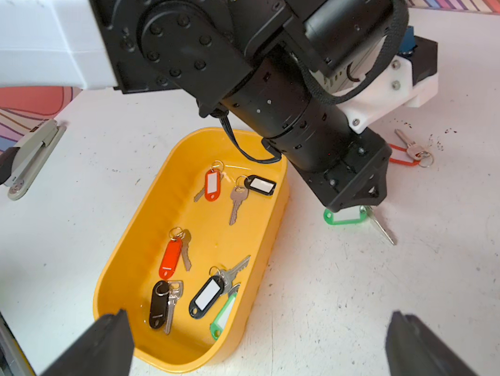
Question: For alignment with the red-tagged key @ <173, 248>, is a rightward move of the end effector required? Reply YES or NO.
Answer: NO

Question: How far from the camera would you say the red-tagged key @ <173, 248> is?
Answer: 406 mm

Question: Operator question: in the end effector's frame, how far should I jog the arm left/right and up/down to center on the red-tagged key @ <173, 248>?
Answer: left: 118 mm and down: 196 mm

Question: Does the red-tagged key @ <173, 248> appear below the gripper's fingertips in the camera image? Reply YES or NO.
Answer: NO

